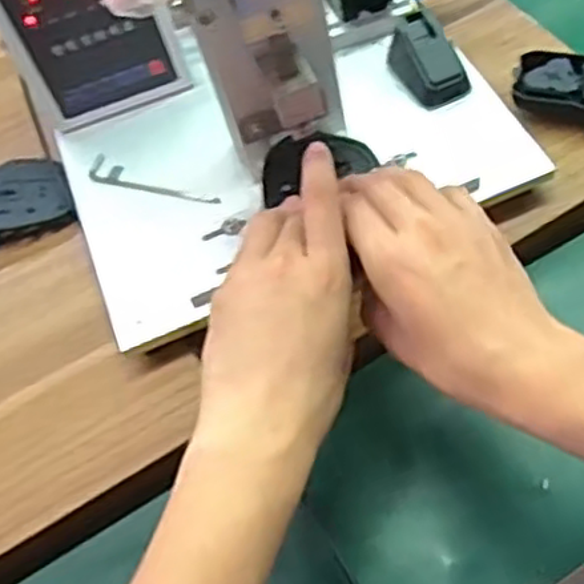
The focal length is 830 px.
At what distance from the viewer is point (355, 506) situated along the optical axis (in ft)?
1.608

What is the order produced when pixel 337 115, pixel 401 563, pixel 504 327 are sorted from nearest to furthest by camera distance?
pixel 504 327
pixel 401 563
pixel 337 115

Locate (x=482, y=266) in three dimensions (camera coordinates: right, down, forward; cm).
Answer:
(9.3, -1.2, 39.7)

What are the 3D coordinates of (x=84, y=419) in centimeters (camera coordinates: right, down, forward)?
(-12.5, 7.8, 53.0)

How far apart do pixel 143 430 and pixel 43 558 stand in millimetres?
90

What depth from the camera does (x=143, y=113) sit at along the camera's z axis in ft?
2.071

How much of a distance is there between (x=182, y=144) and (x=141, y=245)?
89 mm

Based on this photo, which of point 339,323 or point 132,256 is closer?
point 339,323

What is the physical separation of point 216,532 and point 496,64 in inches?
16.09

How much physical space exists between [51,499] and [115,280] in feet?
0.455

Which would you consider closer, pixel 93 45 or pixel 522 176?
pixel 522 176

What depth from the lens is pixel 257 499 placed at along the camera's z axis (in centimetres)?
36.9

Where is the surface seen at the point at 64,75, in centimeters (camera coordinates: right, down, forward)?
(-15.8, -15.3, 60.0)

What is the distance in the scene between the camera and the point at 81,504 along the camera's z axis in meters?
0.511

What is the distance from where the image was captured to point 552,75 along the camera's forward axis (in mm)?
578

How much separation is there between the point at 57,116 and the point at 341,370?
1.089 feet

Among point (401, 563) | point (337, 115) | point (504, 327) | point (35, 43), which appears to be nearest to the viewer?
point (504, 327)

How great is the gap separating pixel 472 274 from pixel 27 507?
0.974ft

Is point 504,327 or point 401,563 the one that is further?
point 401,563

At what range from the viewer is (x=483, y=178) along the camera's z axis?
53.7 centimetres

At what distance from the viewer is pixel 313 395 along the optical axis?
0.398m

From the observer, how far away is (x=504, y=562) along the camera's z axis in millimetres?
461

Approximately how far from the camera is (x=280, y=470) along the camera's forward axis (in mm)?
379
